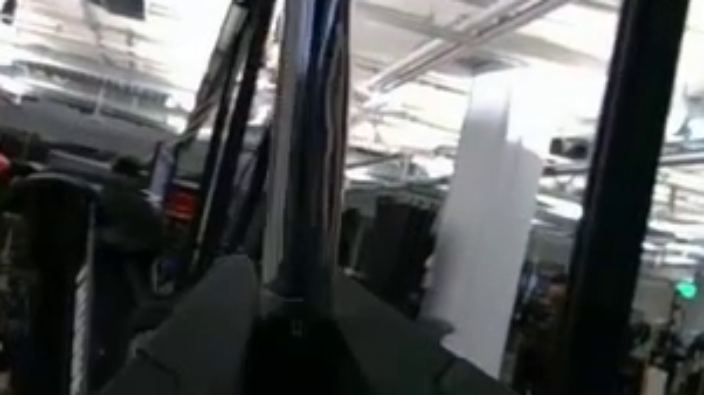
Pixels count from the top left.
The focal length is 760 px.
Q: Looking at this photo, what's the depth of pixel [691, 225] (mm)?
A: Around 4782 mm.
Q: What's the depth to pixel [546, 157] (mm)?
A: It's 4369 mm away.
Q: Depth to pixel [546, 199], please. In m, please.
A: It's roughly 4.780 m from the lens.
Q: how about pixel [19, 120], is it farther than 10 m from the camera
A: no
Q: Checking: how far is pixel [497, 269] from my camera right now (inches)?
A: About 170.1 in from the camera.
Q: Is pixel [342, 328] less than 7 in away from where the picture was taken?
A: yes
